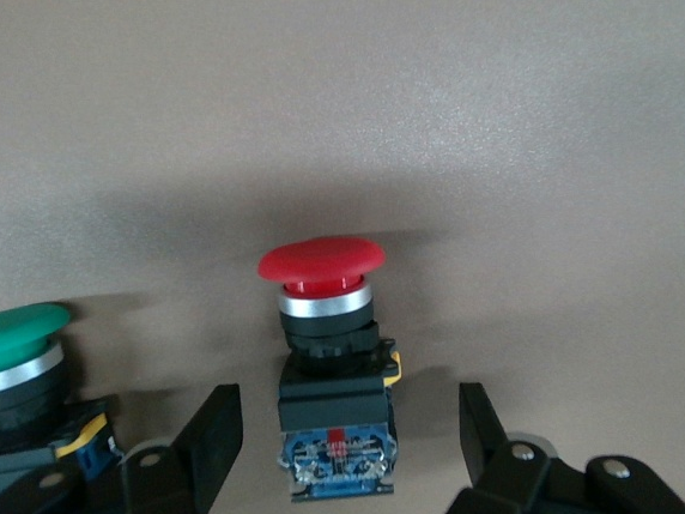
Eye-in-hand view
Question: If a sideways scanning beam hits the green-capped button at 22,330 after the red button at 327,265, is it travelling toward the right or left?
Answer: left

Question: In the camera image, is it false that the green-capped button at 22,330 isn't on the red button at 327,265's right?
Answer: no

